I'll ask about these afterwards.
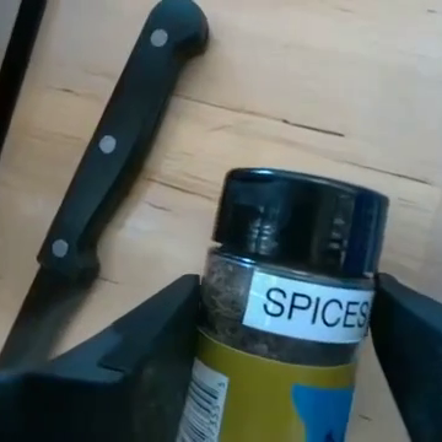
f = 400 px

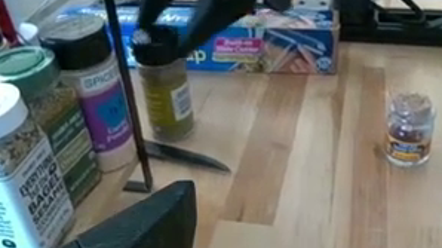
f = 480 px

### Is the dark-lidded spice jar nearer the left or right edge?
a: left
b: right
a: left

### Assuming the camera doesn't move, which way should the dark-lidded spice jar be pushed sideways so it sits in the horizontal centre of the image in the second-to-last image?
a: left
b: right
a: left

